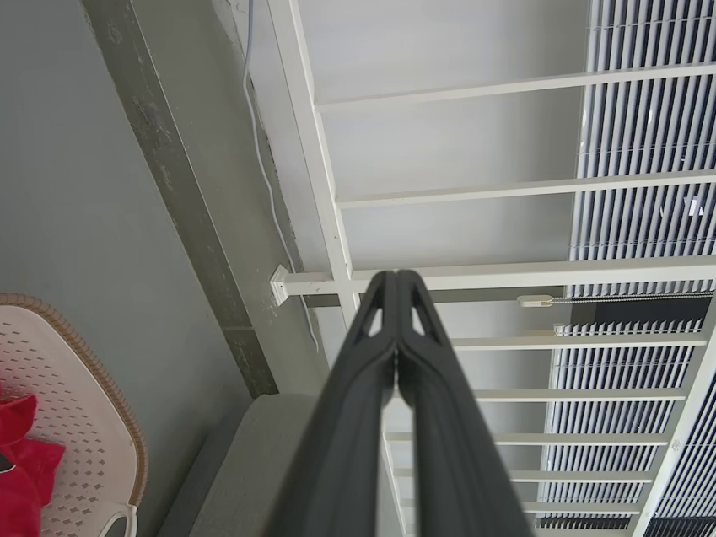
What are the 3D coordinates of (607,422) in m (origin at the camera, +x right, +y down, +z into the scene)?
(0.704, 0.437, 1.119)

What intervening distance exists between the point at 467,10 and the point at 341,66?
285 mm

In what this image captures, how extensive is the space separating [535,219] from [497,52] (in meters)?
0.414

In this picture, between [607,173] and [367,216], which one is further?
[367,216]

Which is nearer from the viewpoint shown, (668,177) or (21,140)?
(21,140)

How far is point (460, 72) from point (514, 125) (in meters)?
0.173

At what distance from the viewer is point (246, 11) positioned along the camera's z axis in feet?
2.702

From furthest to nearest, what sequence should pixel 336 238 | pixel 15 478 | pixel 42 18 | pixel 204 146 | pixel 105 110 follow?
pixel 336 238, pixel 204 146, pixel 105 110, pixel 42 18, pixel 15 478

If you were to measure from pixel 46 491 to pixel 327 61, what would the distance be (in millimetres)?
877

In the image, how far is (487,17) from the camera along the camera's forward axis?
804 millimetres

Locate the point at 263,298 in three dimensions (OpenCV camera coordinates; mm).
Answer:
(-205, 65, 910)

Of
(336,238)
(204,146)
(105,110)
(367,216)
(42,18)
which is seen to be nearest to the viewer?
(42,18)

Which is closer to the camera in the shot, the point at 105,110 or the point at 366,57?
the point at 105,110

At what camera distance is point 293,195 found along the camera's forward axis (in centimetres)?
107.5

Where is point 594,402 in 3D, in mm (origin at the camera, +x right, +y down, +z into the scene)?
(644, 367, 1087)

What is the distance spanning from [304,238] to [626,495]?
129.5cm

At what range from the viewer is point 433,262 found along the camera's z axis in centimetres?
114.9

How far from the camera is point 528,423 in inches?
49.05

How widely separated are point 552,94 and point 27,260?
964mm

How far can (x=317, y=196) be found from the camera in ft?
2.663

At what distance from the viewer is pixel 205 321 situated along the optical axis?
0.817 metres

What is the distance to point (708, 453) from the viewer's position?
1.145m

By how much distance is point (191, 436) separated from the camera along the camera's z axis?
0.757 metres
